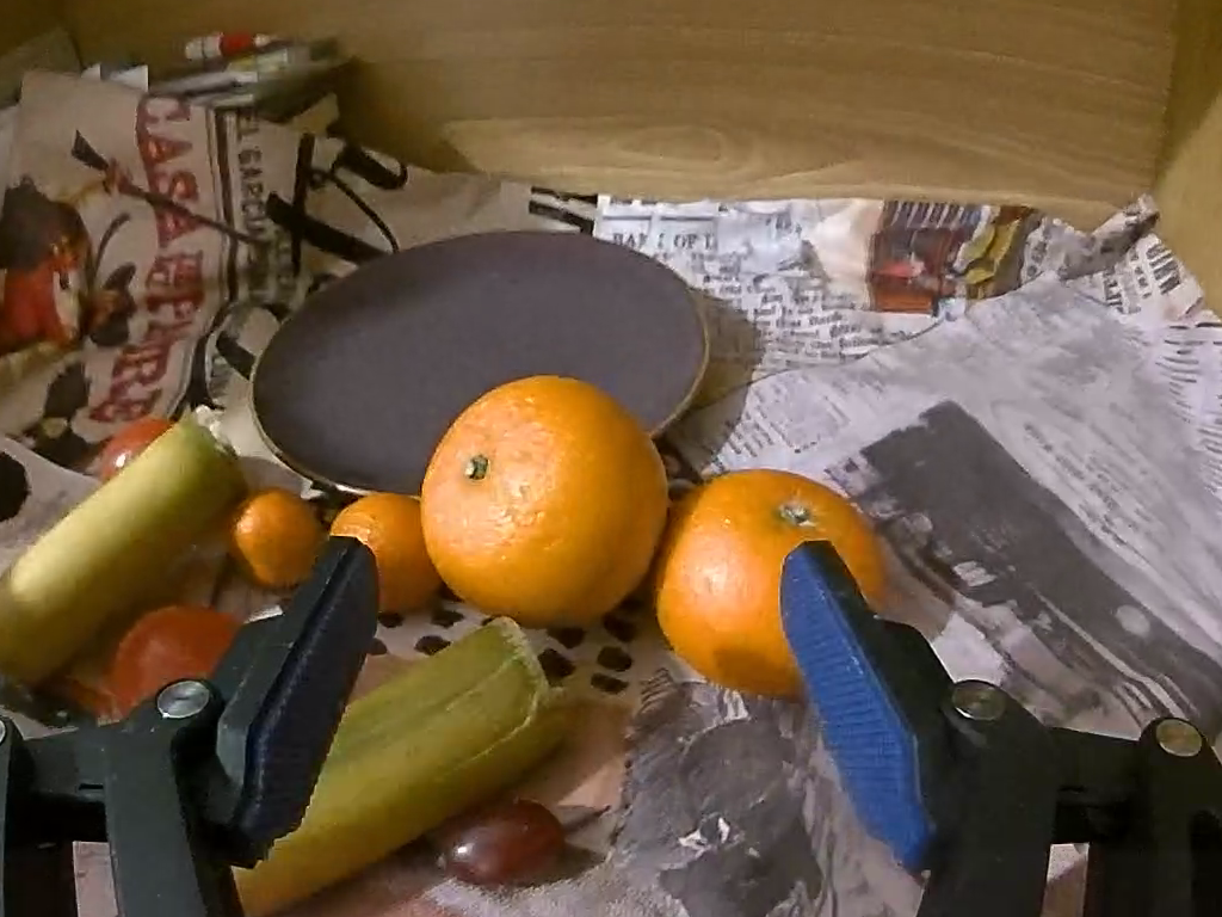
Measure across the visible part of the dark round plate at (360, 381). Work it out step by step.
Actual span ≈ 19.3 cm
Edges: (254, 411), (692, 299)
Apparent span = √((692 - 254)² + (411 - 299)²) = 452 px
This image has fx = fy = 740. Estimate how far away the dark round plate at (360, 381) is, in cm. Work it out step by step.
Distance from the camera = focal length × actual span / apparent span = 740 × 19.3 / 452 = 31.6 cm
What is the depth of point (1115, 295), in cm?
34.2
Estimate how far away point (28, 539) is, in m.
0.23
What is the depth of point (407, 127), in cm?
45.2
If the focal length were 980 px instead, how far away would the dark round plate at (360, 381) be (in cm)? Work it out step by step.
Distance from the camera = focal length × actual span / apparent span = 980 × 19.3 / 452 = 41.8 cm
